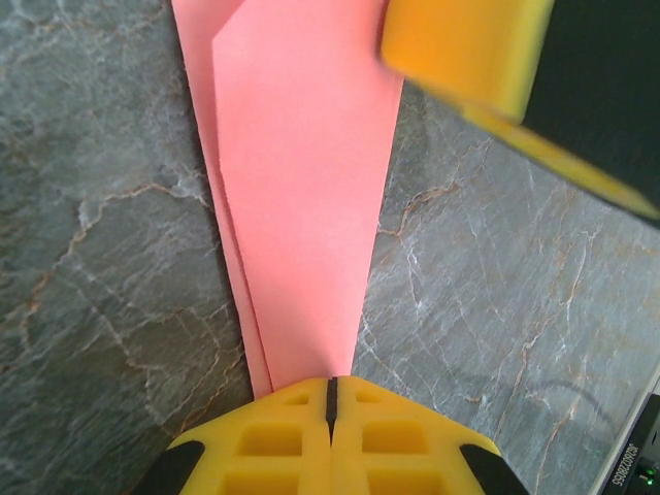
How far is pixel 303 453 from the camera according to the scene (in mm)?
61

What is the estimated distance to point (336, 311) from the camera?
0.094 metres

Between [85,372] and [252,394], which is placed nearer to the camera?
[85,372]

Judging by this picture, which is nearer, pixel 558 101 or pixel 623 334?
pixel 558 101

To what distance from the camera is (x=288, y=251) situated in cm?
8.3

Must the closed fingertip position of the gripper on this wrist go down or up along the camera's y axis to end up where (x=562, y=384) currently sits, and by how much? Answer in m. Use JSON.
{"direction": "down", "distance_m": 0.034}

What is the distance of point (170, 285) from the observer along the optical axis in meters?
0.070

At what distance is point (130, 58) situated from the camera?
0.062 meters

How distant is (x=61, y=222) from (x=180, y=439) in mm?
38

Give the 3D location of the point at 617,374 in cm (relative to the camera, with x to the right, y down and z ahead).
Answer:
(19.7, 8.5, 27.1)

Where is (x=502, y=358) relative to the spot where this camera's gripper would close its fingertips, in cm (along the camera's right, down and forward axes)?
(6.8, 0.8, 6.3)

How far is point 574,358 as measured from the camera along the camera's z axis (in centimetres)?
21.1

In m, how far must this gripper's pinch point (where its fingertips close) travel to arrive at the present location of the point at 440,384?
0.051

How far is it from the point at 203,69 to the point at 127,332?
0.151 feet

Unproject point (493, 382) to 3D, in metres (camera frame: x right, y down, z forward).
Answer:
(0.064, 0.051, 0.153)

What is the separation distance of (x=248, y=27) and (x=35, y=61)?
34 mm

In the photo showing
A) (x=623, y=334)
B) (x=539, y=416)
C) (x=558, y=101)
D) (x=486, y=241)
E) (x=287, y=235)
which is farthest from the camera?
(x=623, y=334)

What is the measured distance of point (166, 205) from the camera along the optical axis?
6.8 cm

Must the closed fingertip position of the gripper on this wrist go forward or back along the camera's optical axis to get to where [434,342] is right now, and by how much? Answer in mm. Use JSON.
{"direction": "forward", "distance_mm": 31}

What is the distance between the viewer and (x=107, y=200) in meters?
0.062

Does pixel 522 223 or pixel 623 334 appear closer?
pixel 522 223

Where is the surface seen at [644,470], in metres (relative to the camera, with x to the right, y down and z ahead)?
(0.234, 0.163, 0.296)

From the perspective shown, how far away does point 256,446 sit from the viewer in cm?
7.1

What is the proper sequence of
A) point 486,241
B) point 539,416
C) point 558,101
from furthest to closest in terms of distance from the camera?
point 539,416 > point 486,241 > point 558,101

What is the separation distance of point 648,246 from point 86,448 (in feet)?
1.174

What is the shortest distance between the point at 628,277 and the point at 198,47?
303 mm

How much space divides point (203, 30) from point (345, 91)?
1.25 inches
